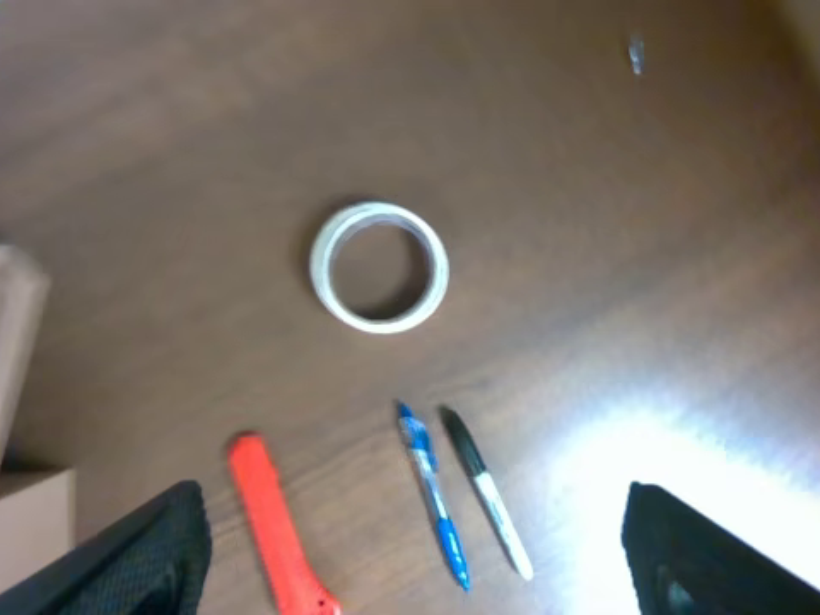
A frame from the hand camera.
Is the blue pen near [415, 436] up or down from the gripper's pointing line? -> In the gripper's own frame, pointing straight at the blue pen near [415, 436] requires the gripper to move down.
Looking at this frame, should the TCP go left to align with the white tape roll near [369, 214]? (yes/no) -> yes
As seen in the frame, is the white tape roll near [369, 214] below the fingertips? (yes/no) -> No.
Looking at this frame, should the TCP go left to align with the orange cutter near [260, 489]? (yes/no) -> yes
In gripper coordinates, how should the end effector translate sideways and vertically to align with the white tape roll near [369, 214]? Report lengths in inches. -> Move 1.5 in to the left and 1.4 in down.
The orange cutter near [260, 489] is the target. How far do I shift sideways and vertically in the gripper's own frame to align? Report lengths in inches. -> The alignment correction needed for the orange cutter near [260, 489] in the tool frame is 4.5 in to the left and 8.2 in down.
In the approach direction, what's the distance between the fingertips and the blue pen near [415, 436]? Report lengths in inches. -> The blue pen near [415, 436] is 10.2 in ahead.
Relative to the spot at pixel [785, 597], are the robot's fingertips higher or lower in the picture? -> The robot's fingertips are higher in the picture.
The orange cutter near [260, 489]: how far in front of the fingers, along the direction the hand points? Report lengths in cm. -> 22.8 cm in the pointing direction.
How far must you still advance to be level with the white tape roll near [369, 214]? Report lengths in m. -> That'd be 0.319 m.
